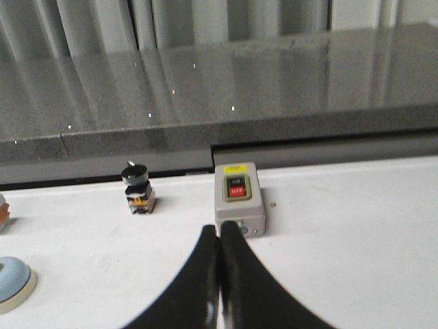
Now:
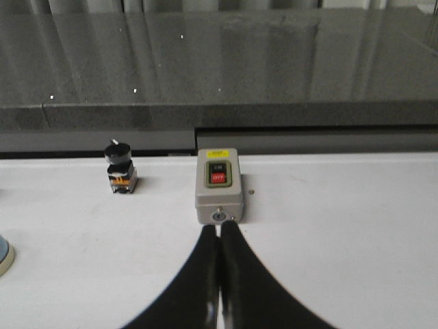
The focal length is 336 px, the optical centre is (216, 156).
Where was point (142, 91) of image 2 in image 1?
[156, 115]
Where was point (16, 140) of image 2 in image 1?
[36, 171]
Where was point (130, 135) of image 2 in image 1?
[147, 157]
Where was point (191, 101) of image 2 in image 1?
[205, 119]
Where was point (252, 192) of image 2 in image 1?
[274, 204]
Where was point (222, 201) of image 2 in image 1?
[243, 215]
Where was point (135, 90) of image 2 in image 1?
[150, 115]
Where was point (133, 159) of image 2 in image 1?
[150, 180]
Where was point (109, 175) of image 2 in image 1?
[127, 197]
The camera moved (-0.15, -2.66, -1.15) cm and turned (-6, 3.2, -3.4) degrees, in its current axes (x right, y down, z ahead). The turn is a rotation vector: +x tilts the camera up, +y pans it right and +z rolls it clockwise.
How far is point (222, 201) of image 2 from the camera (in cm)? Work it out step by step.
Match in image 1: (243, 215)
Lens distortion: small
Corrected for the turn = (243, 215) rotated by (6, -3.2, 3.4) degrees = (221, 180)
Shift in y = 180 - 201 = -21 px
Pixels from centre = 180 - 156 = 24 px
Depth = (focal length × move down - pixels from centre × move ahead) / shift = (336 × (-2.66) - 24 × (-1.15)) / (-21) = (-893.76 - (-27.6)) / (-21) = -866.16 / (-21) = 41.2 cm
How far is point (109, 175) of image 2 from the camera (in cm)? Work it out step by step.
Match in image 1: (127, 197)
Lens distortion: small
Corrected for the turn = (127, 197) rotated by (6, -3.2, 3.4) degrees = (106, 156)
Shift in y = 156 - 175 = -19 px
Pixels from centre = 156 - 156 = 0 px
Depth = (focal length × move down - pixels from centre × move ahead) / shift = (336 × (-2.66) - 0 × (-1.15)) / (-19) = (-893.76 - 0) / (-19) = -893.76 / (-19) = 47.0 cm
